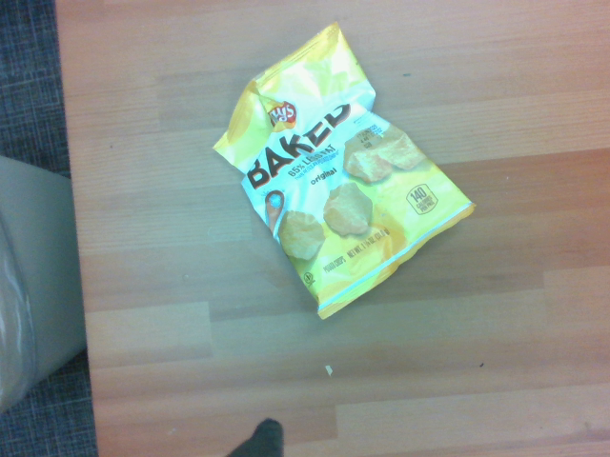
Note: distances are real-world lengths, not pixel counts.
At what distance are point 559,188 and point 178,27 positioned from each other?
0.300 meters

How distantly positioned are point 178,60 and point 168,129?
1.98 inches

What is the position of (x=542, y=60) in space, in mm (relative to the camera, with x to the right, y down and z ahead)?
(170, -117, 420)

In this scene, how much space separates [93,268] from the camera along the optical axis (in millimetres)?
426

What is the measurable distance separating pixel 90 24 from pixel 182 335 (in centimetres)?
23.7

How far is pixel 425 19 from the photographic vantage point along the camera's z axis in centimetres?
42.0

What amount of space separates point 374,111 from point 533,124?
0.115 metres

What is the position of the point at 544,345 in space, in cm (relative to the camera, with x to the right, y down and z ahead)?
(17.4, 8.9, 42.6)

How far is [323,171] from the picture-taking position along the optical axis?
1.291 feet

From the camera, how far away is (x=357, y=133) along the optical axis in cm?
39.8

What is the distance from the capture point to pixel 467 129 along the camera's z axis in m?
0.421

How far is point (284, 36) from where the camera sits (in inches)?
16.61

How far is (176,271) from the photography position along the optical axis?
426 millimetres

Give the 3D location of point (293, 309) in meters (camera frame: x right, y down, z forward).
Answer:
(-0.010, 0.064, 0.426)

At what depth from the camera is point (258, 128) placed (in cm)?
40.6

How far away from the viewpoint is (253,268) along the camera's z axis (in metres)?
0.425

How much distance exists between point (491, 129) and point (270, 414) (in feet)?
0.866

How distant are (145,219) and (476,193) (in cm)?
24.2
